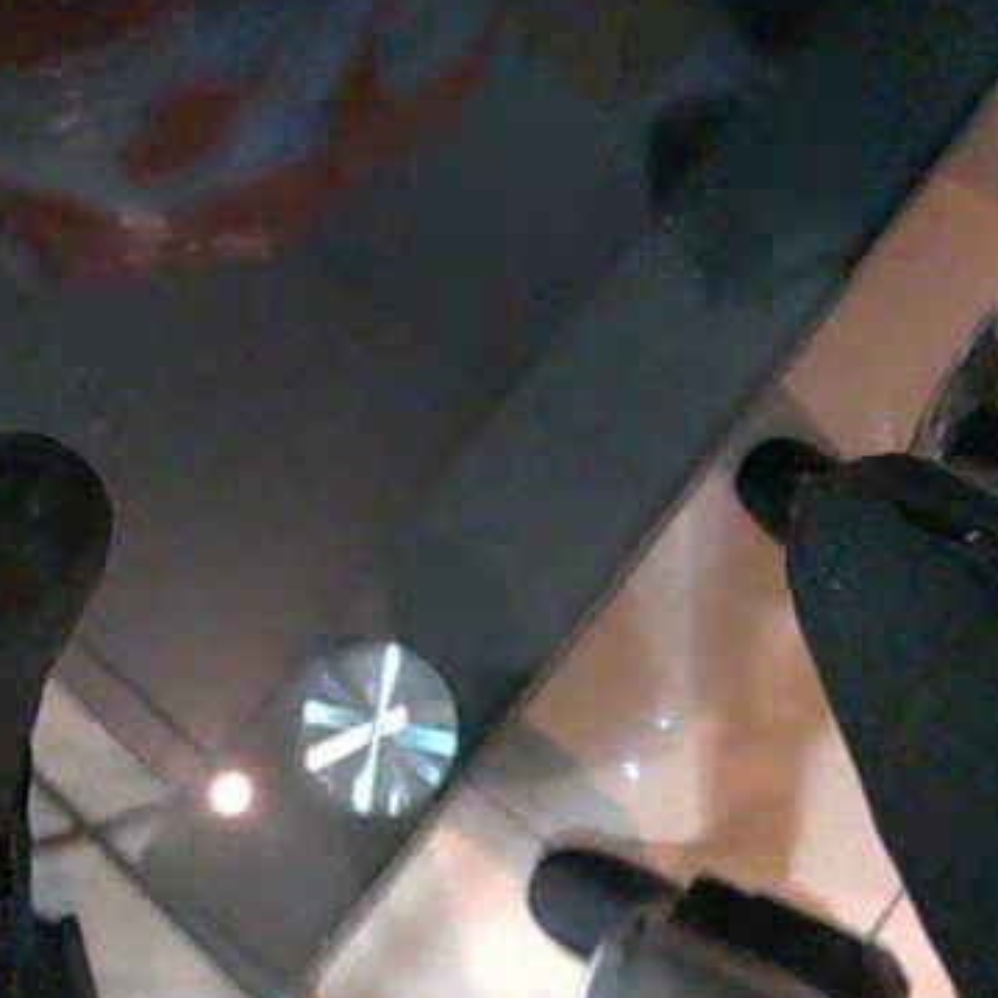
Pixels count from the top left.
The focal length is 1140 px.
Q1. For a two-finger grasp, how wide is the round metal fitting?
A: 1.5 centimetres
B: 0.7 centimetres
C: 3.1 centimetres
A1. C

Q2. the depth at the round metal fitting?
A: 5.2 centimetres
B: 21.3 centimetres
C: 10.5 centimetres
D: 43.4 centimetres
A2. B

